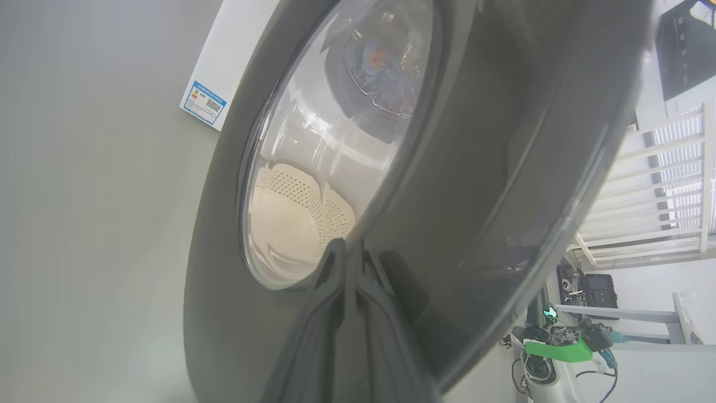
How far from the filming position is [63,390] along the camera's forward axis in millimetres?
388

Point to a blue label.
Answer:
(205, 103)
